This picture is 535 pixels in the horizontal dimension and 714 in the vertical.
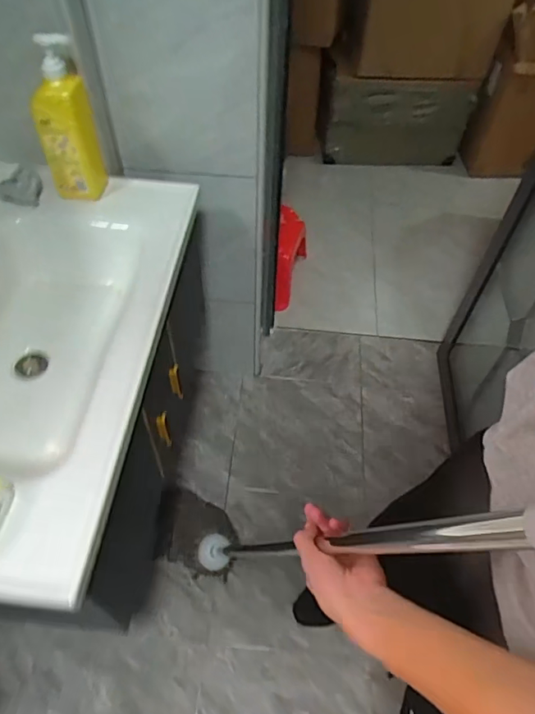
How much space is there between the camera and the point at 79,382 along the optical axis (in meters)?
0.953

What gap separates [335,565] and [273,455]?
1.032 meters

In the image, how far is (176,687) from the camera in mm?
1168

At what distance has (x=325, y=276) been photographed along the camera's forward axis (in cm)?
200.1

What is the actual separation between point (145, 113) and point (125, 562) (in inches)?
41.90

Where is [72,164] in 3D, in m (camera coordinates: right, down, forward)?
(-0.365, -0.361, 0.946)

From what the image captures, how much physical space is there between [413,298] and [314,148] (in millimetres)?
833

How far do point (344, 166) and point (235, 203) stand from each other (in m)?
1.363

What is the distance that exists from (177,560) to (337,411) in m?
0.678

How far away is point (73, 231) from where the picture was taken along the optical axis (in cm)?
96.7

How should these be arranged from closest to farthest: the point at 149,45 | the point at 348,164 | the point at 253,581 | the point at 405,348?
the point at 149,45, the point at 253,581, the point at 405,348, the point at 348,164

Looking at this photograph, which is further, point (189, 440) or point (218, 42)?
point (189, 440)

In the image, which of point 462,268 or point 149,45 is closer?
point 149,45

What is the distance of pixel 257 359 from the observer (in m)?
1.756

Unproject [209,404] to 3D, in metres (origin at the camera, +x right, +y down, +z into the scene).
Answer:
(-0.182, 0.148, 1.586)

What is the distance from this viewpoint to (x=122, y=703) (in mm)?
1177

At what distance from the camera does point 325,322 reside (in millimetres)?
1891

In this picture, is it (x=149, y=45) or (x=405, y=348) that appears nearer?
(x=149, y=45)

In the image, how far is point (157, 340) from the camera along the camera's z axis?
103.2 centimetres

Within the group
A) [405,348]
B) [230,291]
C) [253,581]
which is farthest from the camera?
[405,348]

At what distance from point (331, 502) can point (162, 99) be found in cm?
113.0

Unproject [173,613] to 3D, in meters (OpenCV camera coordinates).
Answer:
(-0.234, 0.638, 1.257)

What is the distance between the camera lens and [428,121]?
7.389 ft
